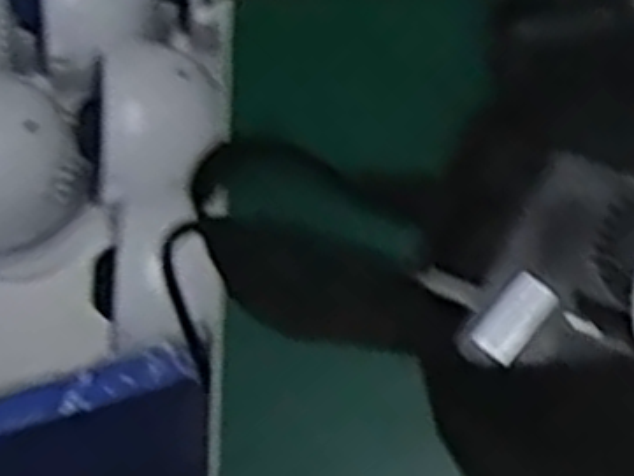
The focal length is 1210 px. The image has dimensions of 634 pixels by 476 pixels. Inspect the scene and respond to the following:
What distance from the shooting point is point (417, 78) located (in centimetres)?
40.1

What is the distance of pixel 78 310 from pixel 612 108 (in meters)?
0.521

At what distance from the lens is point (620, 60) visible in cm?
38.9

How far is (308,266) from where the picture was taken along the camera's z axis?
0.388 m

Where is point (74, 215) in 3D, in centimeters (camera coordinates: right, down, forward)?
(-15.2, -1.5, 79.6)

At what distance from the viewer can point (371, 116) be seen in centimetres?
39.7

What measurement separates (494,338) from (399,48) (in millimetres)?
122

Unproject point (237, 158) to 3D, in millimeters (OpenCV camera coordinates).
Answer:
(-25, -26, 401)

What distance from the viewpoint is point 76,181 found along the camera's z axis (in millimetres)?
783

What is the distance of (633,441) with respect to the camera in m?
0.317

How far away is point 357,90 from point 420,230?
0.060 meters

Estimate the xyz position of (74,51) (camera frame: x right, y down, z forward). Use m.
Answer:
(-0.155, -0.121, 0.810)

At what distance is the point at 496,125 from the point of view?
0.373m

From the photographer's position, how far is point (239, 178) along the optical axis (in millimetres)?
402

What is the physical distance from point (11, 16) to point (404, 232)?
0.582 m

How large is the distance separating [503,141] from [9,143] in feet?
1.497

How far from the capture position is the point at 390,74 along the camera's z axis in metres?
0.405

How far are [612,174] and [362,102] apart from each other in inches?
3.56
